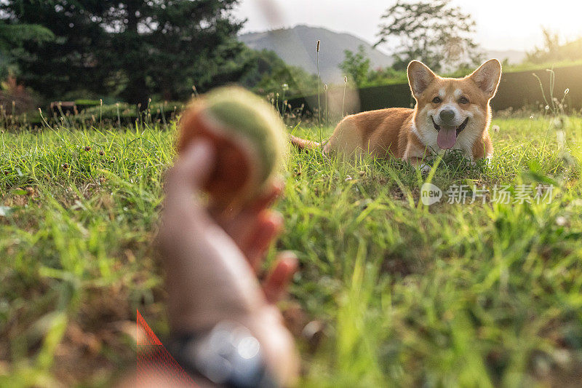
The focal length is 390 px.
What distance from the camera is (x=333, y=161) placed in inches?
113

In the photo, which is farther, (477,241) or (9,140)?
(9,140)

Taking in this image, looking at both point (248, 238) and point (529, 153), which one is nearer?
point (248, 238)

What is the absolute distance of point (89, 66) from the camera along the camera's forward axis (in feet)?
46.9

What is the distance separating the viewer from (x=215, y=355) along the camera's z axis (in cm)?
84

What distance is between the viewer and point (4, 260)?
1.48 meters

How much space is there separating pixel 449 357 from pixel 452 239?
2.15 ft

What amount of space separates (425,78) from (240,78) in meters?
12.6

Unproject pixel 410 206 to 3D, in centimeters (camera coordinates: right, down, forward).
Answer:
(59, 6, 190)

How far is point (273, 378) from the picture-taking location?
863mm

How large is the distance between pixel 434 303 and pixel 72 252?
129cm

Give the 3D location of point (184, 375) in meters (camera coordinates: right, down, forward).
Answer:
(-0.24, 0.41, 0.87)

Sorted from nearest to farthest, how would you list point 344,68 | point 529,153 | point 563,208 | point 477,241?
point 477,241
point 563,208
point 529,153
point 344,68

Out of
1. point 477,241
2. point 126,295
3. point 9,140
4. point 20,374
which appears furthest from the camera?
point 9,140

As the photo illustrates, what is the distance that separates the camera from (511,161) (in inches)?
119

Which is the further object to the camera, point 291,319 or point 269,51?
point 269,51

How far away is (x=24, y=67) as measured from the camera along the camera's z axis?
1377 centimetres

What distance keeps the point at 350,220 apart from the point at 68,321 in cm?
113

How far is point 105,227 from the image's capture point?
1.72m

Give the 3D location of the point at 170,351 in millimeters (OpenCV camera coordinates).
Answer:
(-294, 383, 940)

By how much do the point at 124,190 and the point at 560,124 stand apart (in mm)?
2591

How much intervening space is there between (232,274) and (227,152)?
0.36 metres

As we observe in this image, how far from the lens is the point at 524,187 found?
6.73 ft
